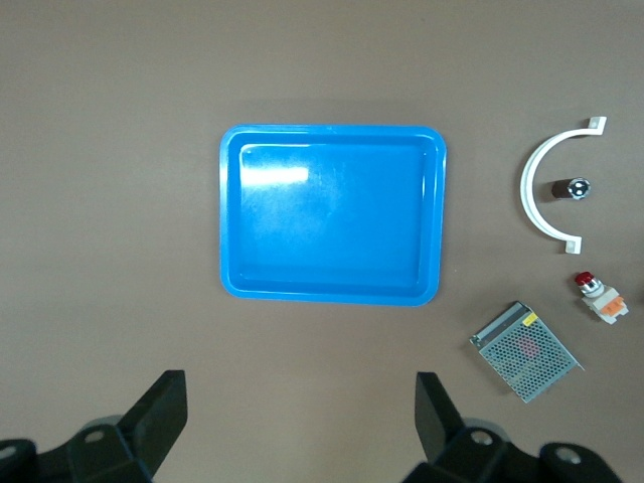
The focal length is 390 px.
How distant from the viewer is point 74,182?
0.628 metres

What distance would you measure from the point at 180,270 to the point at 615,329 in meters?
0.680

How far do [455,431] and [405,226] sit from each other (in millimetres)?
496

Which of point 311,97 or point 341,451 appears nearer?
point 311,97

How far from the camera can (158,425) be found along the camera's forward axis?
0.126m

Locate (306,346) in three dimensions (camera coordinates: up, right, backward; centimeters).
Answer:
(-16.1, -3.0, -62.5)

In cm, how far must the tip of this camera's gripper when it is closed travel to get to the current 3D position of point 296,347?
47.4

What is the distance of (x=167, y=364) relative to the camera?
646 millimetres

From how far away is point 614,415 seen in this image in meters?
0.597

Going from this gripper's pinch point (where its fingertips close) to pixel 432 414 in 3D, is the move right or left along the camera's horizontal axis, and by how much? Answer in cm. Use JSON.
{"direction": "right", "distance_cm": 4.5}

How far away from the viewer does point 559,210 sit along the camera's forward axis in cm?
57.6

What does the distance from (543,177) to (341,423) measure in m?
0.494

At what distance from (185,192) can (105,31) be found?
10.93 inches

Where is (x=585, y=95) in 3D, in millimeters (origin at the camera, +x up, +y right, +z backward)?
(218, 375, -558)

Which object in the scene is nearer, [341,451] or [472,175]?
[472,175]

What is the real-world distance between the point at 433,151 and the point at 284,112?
0.755ft

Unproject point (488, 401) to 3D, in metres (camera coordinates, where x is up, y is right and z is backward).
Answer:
(-0.246, 0.257, -0.610)

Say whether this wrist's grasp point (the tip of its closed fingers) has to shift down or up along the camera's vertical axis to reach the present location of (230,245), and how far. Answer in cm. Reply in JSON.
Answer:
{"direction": "up", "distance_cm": 6.4}

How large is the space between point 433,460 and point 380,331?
526 millimetres

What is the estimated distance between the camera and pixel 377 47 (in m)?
0.573

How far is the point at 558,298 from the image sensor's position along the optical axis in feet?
1.927

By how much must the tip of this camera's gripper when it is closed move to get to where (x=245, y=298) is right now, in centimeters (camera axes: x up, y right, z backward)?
(-1.8, -11.2, -43.4)

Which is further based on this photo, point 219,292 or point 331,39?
point 219,292

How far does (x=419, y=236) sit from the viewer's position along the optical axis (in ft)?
1.950

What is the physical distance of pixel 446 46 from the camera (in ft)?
1.856
